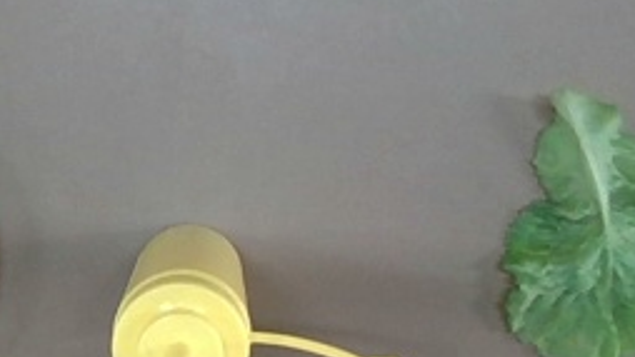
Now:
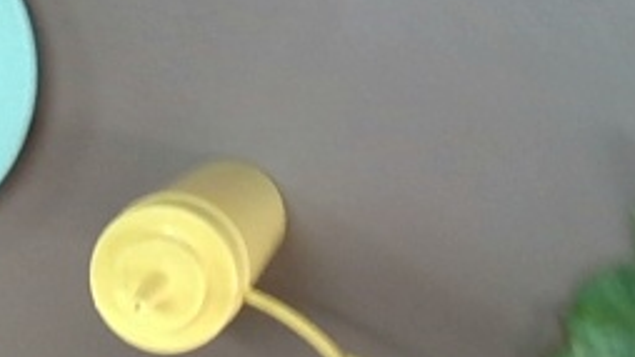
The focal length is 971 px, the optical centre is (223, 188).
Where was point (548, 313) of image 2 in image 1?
[489, 263]
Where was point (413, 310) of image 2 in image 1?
[377, 301]
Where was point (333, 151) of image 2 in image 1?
[263, 187]
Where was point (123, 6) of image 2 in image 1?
[35, 121]
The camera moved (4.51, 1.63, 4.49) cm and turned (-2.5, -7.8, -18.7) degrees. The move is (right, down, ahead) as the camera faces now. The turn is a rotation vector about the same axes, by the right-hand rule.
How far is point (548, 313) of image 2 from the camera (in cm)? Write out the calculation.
In image 1: (489, 263)
Lens distortion: small
Without the rotation = (489, 263) rotated by (2.5, 7.8, 18.7) degrees = (600, 330)
Shift in x = 600 − 548 = 52 px
Pixels from centre = 600 − 223 = 377 px
Depth = (focal length × move right − pixels from centre × move ahead) / shift = (971 × 4.51 − 377 × 4.49) / 52 = (4379.21 − 1692.73) / 52 = 2686.48 / 52 = 51.7 cm
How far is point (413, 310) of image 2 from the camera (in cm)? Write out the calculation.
In image 1: (377, 301)
Lens distortion: small
Without the rotation = (377, 301) rotated by (2.5, 7.8, 18.7) degrees = (474, 328)
Shift in x = 474 − 413 = 61 px
Pixels from centre = 474 − 223 = 251 px
Depth = (focal length × move right − pixels from centre × move ahead) / shift = (971 × 4.51 − 251 × 4.49) / 61 = (4379.21 − 1126.99) / 61 = 3252.22 / 61 = 53.3 cm
